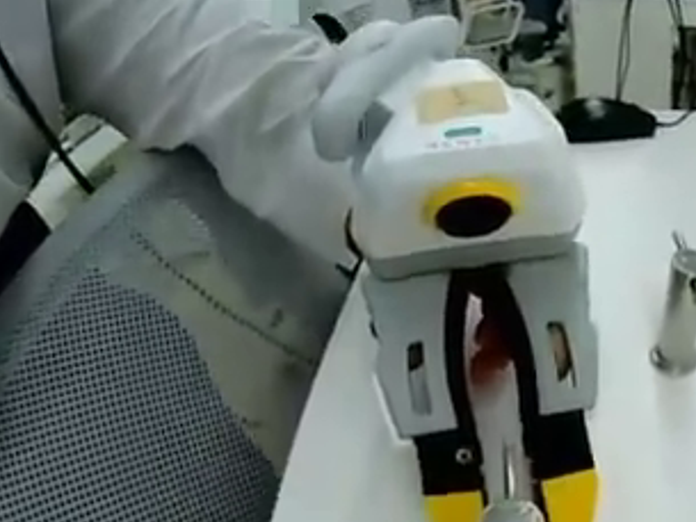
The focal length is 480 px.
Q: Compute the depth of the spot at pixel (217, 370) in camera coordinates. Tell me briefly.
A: The spot at pixel (217, 370) sits about 284mm away.
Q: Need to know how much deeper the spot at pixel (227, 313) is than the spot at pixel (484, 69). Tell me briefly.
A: Around 160mm deeper.
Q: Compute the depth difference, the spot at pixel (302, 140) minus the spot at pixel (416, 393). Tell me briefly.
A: About 93mm further away.
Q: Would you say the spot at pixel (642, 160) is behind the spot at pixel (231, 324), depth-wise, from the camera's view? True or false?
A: True
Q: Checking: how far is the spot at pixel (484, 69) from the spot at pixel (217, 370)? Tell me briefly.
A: Straight line: 225mm.
